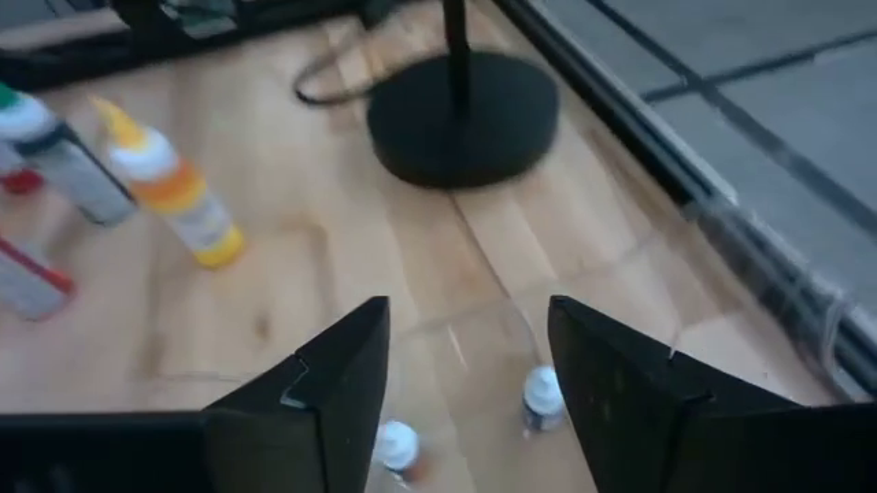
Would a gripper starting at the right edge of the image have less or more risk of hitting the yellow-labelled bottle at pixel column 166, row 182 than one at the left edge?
less

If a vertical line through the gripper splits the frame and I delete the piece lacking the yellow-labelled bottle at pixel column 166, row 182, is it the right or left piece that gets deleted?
right

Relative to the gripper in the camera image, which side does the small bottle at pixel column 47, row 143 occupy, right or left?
left

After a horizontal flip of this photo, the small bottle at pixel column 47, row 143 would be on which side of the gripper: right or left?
right

